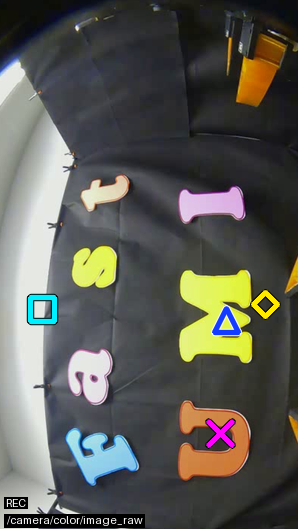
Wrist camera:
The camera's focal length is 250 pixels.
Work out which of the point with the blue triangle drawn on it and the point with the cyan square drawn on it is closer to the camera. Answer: the point with the blue triangle drawn on it
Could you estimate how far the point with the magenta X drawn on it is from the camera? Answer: 62.3 cm
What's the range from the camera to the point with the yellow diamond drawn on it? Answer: 73.5 cm
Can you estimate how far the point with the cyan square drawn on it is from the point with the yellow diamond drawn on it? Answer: 113.9 cm
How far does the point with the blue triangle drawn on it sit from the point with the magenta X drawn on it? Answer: 40.3 cm
